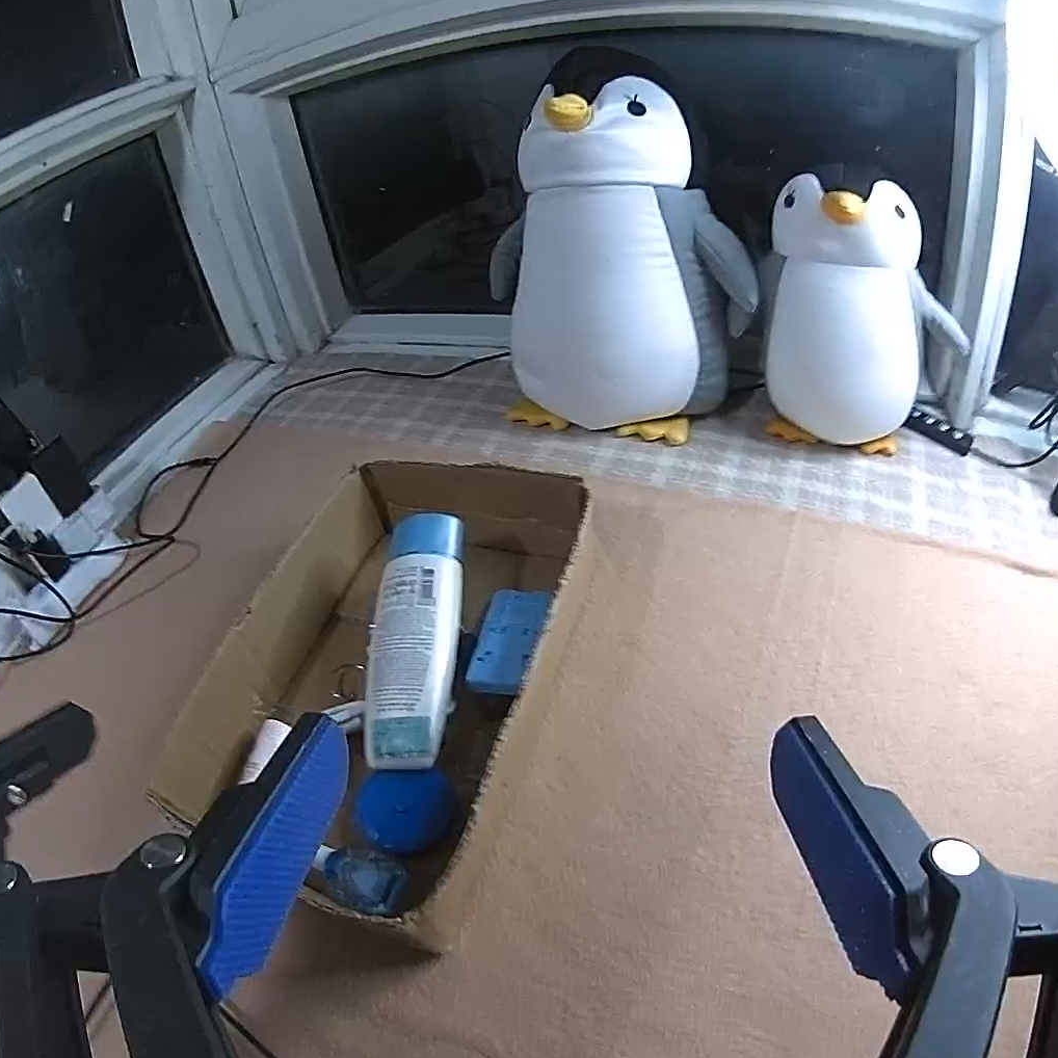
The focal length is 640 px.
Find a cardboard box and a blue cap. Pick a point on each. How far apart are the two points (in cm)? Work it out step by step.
Cardboard box: at (291, 657), depth ≈ 36.7 cm
Blue cap: at (435, 535), depth ≈ 35.2 cm
Gap across the image ≈ 12.1 cm
Depth gap = 36.7 − 35.2 = 1.5 cm
Straight-line distance = √(gap across the image² + depth gap²) = √(12.1² + 1.5²) = 12.2 cm
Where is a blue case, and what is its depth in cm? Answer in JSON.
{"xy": [516, 615], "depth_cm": 36.4}
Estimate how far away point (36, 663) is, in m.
0.410
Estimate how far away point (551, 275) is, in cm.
44.3
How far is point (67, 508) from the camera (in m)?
0.451
